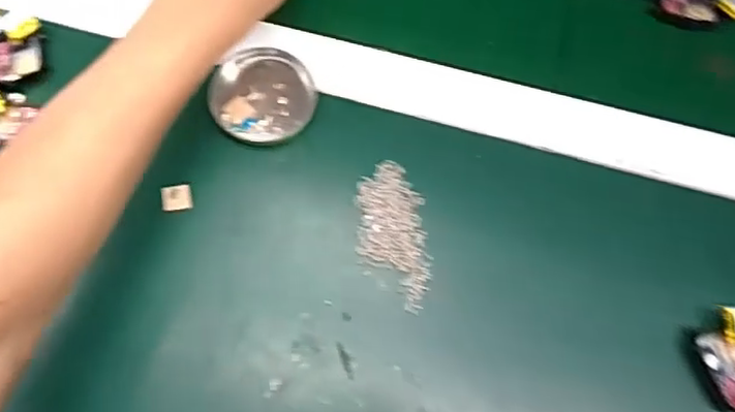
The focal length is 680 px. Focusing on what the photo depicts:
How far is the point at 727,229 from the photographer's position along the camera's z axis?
0.425 meters

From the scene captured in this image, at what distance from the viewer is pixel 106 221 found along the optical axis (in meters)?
0.317

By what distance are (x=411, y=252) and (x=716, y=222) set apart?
0.594ft

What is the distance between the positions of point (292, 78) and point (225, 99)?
4.6cm

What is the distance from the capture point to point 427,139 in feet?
1.442

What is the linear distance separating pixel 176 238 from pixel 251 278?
0.057 metres

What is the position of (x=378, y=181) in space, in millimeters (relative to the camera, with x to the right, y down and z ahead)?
(4, -17, 421)

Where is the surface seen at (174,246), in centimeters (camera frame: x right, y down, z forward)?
(-12.9, 2.6, 43.5)

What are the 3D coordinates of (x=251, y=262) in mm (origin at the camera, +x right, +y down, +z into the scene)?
(-76, 35, 430)

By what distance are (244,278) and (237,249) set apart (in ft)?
0.062

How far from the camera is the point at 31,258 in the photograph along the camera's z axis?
278 mm

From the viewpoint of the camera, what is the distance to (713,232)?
428mm

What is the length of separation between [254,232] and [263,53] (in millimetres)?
119

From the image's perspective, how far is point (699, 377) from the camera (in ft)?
1.322

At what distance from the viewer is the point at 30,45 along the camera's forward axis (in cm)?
42.3

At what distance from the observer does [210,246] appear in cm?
43.4

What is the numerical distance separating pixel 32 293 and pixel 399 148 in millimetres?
239

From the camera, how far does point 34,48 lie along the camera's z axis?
1.388 ft
